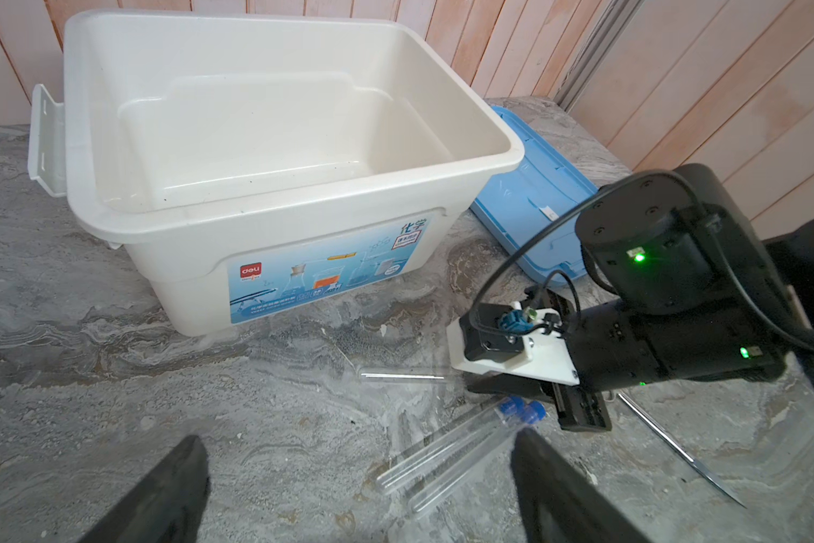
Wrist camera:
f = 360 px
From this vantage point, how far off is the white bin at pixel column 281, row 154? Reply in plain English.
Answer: Approximately 0.457 m.
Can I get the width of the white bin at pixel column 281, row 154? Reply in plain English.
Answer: I'd put it at 0.319 m.
